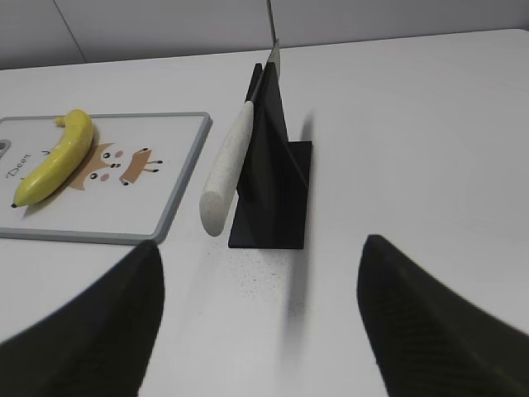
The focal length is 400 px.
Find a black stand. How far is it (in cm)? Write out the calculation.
Pixel: (278, 178)
Edge pixels: (265, 247), (279, 93)
Apparent span = sqrt((279 - 265)^2 + (247 - 93)^2) = 155 px
Physical span: about 16.8 cm
Depth = focal length * physical span / apparent span = 400 * 16.8 / 155 = 43.4 cm
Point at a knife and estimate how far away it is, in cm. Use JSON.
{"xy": [231, 161], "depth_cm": 29.2}
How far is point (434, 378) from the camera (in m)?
0.075
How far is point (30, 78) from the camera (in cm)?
75.8
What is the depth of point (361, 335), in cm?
33.9
